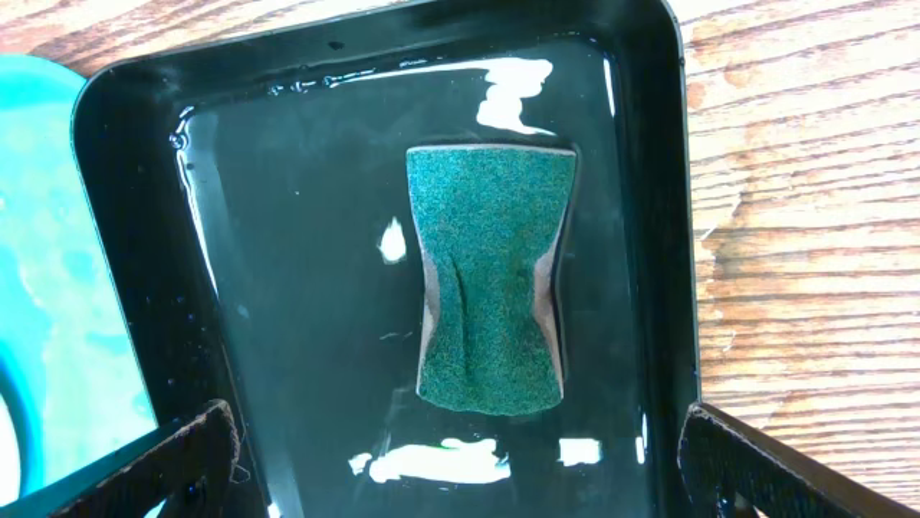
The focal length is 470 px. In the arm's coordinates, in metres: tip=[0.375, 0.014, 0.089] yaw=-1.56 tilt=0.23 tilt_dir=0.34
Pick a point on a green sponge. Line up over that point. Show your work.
Green sponge: pixel (490, 192)
Going straight down, the gripper lands at: (471, 319)
Offset right in the picture ≈ 0.005 m
Offset up in the picture ≈ 0.043 m
Picture right, in the arm's axes = (cos(yaw), sin(yaw)) = (cos(-1.56), sin(-1.56)) = (0.011, -1.000)
Picture up, in the arm's axes = (-sin(yaw), cos(yaw)) = (1.000, 0.011)
Move = offset right × picture right + offset up × picture up = 0.005 × (0.011, -1.000) + 0.043 × (1.000, 0.011) = (0.043, -0.005) m
Goal = tip + move = (0.375, 0.014) + (0.043, -0.005) = (0.418, 0.009) m
Length of the move = √(0.043² + (-0.005)²) = 0.043 m
Lined up before the move (within 0.02 m)? 0.043 ≥ 0.02, so no
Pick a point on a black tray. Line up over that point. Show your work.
Black tray: pixel (245, 135)
Going straight down, the gripper lands at: (471, 319)
Offset right in the picture ≈ -0.091 m
Offset up in the picture ≈ 0.061 m
Picture right, in the arm's axes = (cos(yaw), sin(yaw)) = (cos(-1.56), sin(-1.56)) = (0.011, -1.000)
Picture up, in the arm's axes = (-sin(yaw), cos(yaw)) = (1.000, 0.011)
Move = offset right × picture right + offset up × picture up = -0.091 × (0.011, -1.000) + 0.061 × (1.000, 0.011) = (0.060, 0.092) m
Goal = tip + move = (0.375, 0.014) + (0.060, 0.092) = (0.435, 0.106) m
Length of the move = √(0.060² + 0.092²) = 0.110 m
Lined up before the move (within 0.02 m)? 0.110 ≥ 0.02, so no
